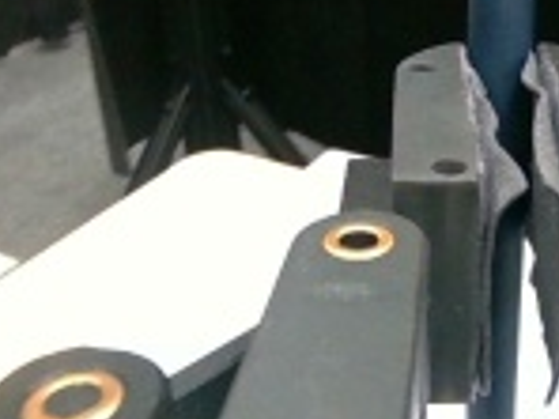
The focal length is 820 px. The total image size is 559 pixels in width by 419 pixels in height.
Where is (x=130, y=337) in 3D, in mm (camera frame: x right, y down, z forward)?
(-62, 55, 382)

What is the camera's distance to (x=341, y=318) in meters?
0.065

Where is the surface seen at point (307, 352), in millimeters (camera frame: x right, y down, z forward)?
(2, 10, 62)

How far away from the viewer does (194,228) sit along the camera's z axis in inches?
19.02

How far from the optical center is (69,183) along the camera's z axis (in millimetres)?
1897

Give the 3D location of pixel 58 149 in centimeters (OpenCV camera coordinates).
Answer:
(-49.9, -14.5, 204.5)

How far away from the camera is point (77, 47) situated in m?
2.611

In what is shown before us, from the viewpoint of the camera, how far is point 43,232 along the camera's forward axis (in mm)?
1737

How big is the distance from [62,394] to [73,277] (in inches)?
15.88

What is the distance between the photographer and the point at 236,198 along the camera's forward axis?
50.5cm

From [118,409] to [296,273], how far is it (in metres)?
0.018

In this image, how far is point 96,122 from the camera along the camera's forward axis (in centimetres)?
215.1

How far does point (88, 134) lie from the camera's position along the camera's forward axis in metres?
2.097

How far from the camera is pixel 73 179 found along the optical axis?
190.6 centimetres

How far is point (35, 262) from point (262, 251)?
0.421 feet
